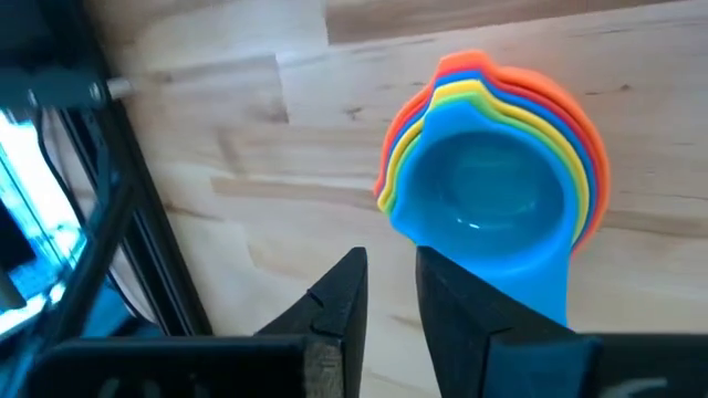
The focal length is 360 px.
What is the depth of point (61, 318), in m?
0.289
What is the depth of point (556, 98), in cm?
11.7
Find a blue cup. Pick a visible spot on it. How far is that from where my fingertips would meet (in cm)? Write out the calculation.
Where the fingertips would meet: at (396, 261), depth ≈ 10.9 cm
Blue cup: at (485, 208), depth ≈ 14.4 cm
Ahead = object depth − fingertip depth = 14.4 − 10.9 = 3.5 cm
Right of the fingertips ≈ 3.9 cm
Down from the fingertips ≈ -1.5 cm
Total distance = √(ahead² + right² + down²) = √(3.5² + 3.9² + (-1.5)²) = 5.5 cm
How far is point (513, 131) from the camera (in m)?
0.116
